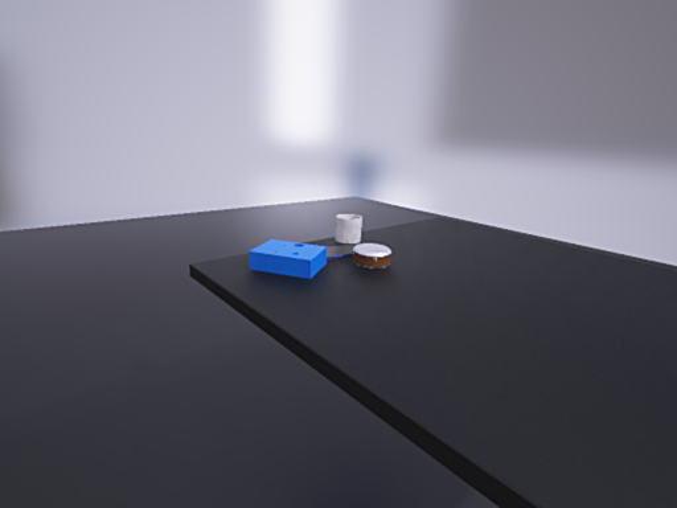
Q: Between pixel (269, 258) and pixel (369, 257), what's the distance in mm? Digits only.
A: 211
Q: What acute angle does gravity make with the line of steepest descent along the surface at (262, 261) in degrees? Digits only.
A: 1
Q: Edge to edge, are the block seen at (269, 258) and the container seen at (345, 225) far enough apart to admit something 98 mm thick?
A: Yes.
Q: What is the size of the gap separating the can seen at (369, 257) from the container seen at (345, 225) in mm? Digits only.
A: 113
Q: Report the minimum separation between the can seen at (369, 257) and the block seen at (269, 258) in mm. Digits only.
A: 60
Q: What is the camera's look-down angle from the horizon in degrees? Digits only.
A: 18
